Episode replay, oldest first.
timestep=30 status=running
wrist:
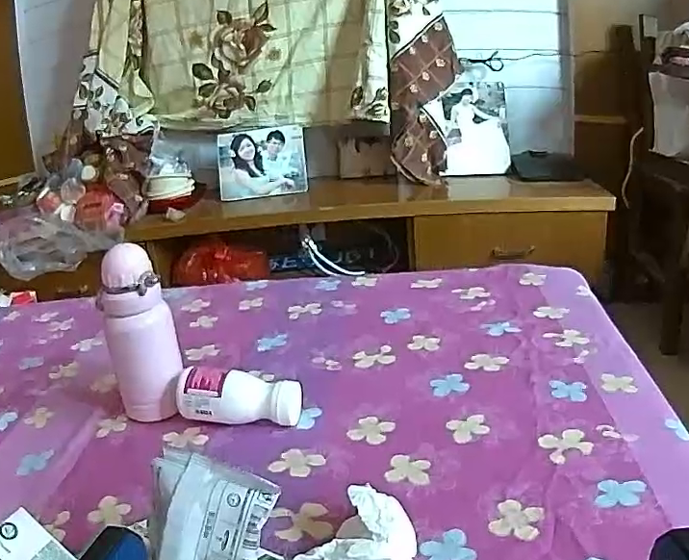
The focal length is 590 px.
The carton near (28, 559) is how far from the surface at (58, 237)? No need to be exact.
Approx. 144 cm
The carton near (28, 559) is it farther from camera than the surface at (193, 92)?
Nope
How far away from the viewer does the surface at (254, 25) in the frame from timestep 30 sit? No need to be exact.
Approx. 156 cm
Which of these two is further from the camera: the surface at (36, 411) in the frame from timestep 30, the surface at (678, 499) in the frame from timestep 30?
The surface at (36, 411) in the frame from timestep 30
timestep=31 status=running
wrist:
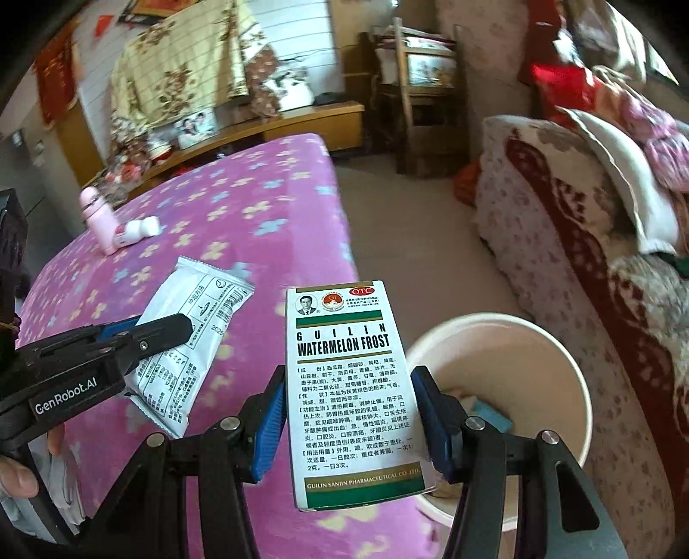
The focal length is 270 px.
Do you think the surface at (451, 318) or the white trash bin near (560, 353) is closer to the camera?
The white trash bin near (560, 353)
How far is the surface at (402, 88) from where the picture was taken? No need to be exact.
Approx. 93 cm
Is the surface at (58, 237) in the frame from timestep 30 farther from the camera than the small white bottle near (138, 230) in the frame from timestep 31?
Yep
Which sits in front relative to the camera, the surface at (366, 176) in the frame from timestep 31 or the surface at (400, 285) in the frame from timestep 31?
The surface at (400, 285) in the frame from timestep 31
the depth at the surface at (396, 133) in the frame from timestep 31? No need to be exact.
Approx. 119 cm
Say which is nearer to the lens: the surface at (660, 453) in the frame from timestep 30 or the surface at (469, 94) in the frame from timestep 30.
The surface at (660, 453) in the frame from timestep 30
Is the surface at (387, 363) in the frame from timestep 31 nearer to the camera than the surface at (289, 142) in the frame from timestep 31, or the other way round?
The surface at (387, 363) in the frame from timestep 31
